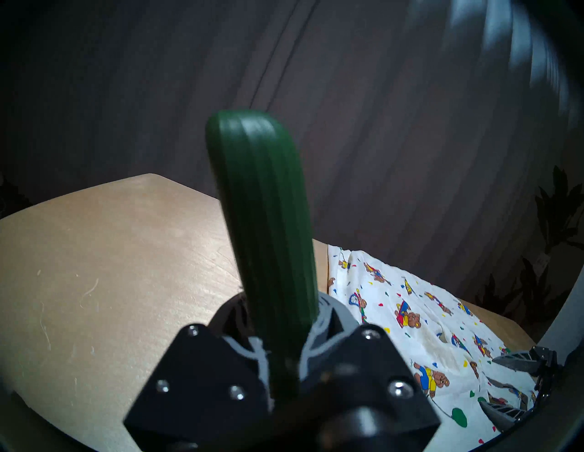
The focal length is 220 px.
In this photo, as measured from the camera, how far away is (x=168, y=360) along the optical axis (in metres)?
0.063

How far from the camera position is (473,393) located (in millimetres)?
203

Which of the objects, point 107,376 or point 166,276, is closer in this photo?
point 107,376

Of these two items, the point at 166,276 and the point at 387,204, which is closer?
the point at 166,276

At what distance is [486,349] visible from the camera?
33.0 cm

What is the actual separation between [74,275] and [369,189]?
3.693ft

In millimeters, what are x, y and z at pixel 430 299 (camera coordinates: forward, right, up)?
(447, 307, -162)

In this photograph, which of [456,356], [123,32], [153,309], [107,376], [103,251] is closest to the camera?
[107,376]

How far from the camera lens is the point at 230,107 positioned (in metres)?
0.965

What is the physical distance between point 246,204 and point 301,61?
1.113m

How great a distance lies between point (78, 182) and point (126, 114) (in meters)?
0.493

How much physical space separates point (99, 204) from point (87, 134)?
3.821 ft

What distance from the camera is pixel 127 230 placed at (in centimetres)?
24.8

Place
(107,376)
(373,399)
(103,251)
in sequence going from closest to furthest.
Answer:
(373,399)
(107,376)
(103,251)

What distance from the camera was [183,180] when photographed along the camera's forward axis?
106.3cm

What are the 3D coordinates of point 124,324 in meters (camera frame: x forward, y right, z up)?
(0.146, -0.122, -0.074)

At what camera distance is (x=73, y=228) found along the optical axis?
0.202 m

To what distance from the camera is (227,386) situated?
0.056 meters

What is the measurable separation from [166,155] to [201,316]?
106.6cm

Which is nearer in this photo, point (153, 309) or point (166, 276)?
point (153, 309)

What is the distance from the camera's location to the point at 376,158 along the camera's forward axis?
41.16 inches

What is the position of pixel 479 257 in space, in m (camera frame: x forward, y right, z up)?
(1.172, 1.143, -0.193)

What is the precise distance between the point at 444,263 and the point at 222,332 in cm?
146.4
